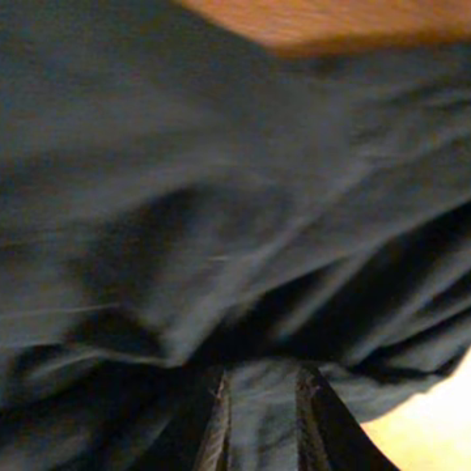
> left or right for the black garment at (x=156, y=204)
To center on the black garment at (x=156, y=204), the arm must translate left.
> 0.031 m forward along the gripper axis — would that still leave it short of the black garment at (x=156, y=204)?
yes
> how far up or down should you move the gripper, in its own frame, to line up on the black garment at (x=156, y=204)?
The up/down offset of the black garment at (x=156, y=204) from the tool axis, in the tool frame, is 0.023 m up.
